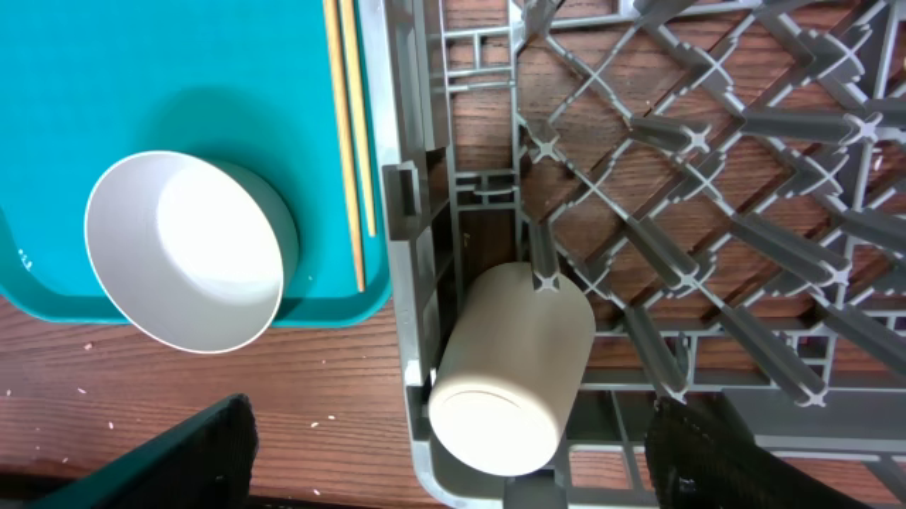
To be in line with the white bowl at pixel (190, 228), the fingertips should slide 170 mm left.
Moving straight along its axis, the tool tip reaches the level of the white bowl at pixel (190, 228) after 204 mm.
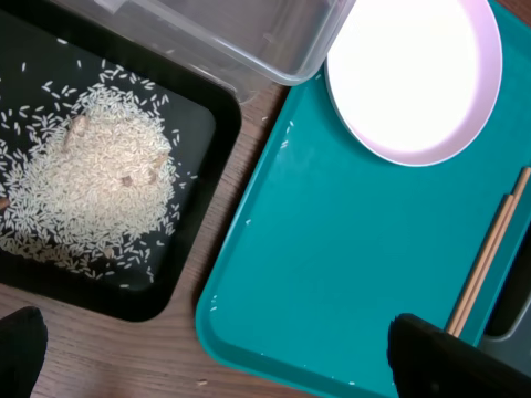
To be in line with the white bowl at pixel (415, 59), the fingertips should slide 189 mm right.
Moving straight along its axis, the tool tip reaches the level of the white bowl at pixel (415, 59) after 298 mm.
